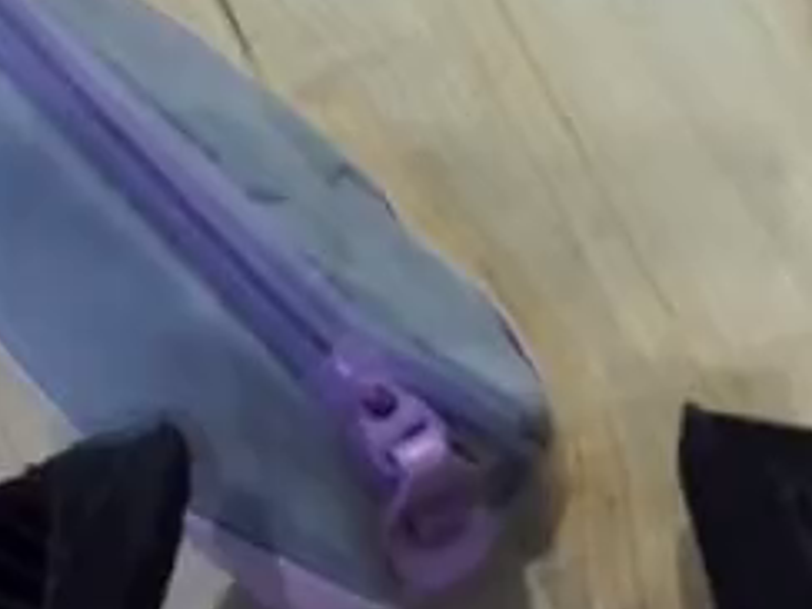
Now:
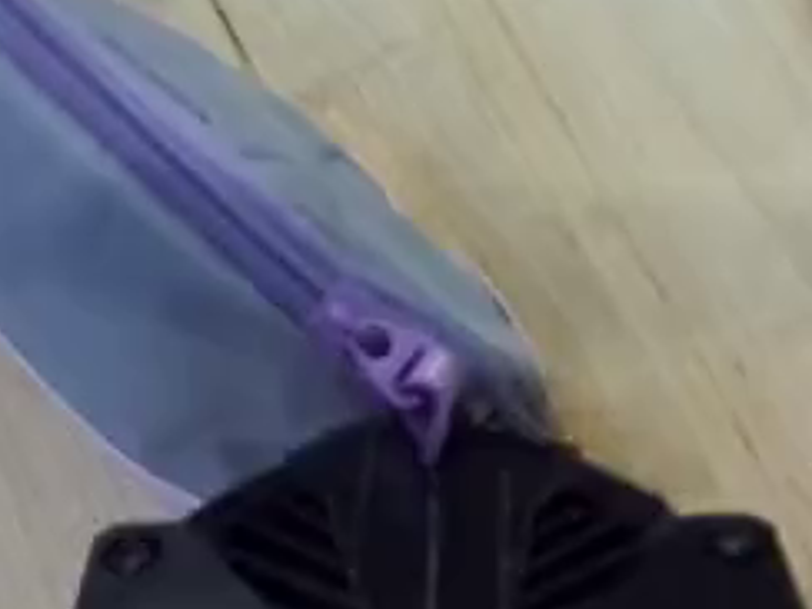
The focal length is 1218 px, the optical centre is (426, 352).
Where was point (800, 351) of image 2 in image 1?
[797, 368]
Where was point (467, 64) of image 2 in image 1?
[473, 62]
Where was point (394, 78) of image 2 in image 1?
[398, 73]
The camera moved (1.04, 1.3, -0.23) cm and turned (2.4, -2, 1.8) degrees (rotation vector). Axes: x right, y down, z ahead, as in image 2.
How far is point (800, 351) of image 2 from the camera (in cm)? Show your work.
Match in image 1: (797, 368)
Lens distortion: small
With the camera's turn undone = (797, 368) rotated by (-2.4, 2, -1.8) degrees = (846, 407)
Shift in y = 407 - 351 = 56 px
Pixels from centre = 407 - 352 = 55 px
Depth = (focal length * move down - pixels from centre * move ahead) / shift = (1218 * 1.3 - 55 * (-0.23)) / 56 = (1583.4 - (-12.65)) / 56 = 1596.05 / 56 = 28.5 cm
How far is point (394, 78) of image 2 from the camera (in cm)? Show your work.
Match in image 1: (398, 73)
Lens distortion: small
With the camera's turn undone = (398, 73) rotated by (-2.4, 2, -1.8) degrees = (433, 127)
Shift in y = 127 - 78 = 49 px
Pixels from centre = 127 - 352 = -225 px
Depth = (focal length * move down - pixels from centre * move ahead) / shift = (1218 * 1.3 - (-225) * (-0.23)) / 49 = (1583.4 - 51.75) / 49 = 1531.65 / 49 = 31.3 cm
